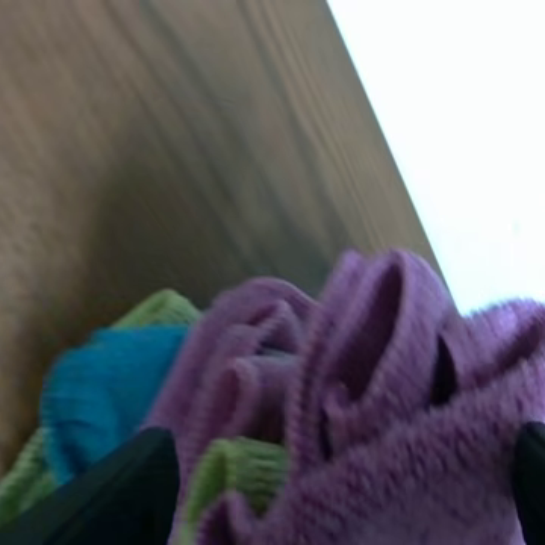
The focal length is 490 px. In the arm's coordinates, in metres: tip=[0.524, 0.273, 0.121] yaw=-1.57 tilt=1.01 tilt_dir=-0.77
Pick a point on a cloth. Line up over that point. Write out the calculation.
Cloth: at (102, 383)
Going straight down, the gripper lands at: (332, 447)
Error right in the image ≈ -0.011 m
Error up in the image ≈ 0.011 m
Image right, in the arm's axes = (cos(yaw), sin(yaw)) = (cos(-1.57), sin(-1.57)) = (0.001, -1.000)
Image up, in the arm's axes = (-sin(yaw), cos(yaw)) = (1.000, 0.001)
Move = error right · image right + error up · image up = -0.011 · (0.001, -1.000) + 0.011 · (1.000, 0.001) = (0.011, 0.011) m
New position = tip + move = (0.524, 0.273) + (0.011, 0.011) = (0.535, 0.284) m
Length of the move = √(0.011² + 0.011²) = 0.016 m
Lined up to begin with (within 0.02 m)? 0.016 < 0.02, so yes
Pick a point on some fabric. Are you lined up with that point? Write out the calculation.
Fabric: at (418, 385)
Going straight down, the gripper lands at: (332, 447)
Error right in the image ≈ 0.009 m
Error up in the image ≈ 0.013 m
Image right, in the arm's axes = (cos(yaw), sin(yaw)) = (cos(-1.57), sin(-1.57)) = (0.001, -1.000)
Image up, in the arm's axes = (-sin(yaw), cos(yaw)) = (1.000, 0.001)
Move = error right · image right + error up · image up = 0.009 · (0.001, -1.000) + 0.013 · (1.000, 0.001) = (0.013, -0.009) m
New position = tip + move = (0.524, 0.273) + (0.013, -0.009) = (0.537, 0.264) m
Length of the move = √(0.013² + (-0.009)²) = 0.016 m
Lined up (within 0.02 m)? 0.016 < 0.02, so yes
